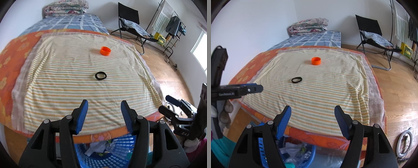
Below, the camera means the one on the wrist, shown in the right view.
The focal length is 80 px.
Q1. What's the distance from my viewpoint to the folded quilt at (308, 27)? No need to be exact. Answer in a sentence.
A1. Measured from the camera, the folded quilt at (308, 27) is 116 cm away.

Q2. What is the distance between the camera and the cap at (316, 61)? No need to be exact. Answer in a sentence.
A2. The estimated depth of the cap at (316, 61) from the camera is 36 cm.

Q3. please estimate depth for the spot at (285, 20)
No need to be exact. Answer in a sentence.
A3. The distance from the camera to the spot at (285, 20) is 107 cm.

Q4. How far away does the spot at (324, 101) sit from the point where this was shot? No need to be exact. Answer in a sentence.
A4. From the viewpoint of this photo, the spot at (324, 101) is 24 cm away.

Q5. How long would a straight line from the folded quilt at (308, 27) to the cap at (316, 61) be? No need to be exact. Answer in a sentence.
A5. A string stretched from the folded quilt at (308, 27) to the cap at (316, 61) would measure 123 cm.

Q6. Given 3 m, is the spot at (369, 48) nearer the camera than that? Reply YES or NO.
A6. YES

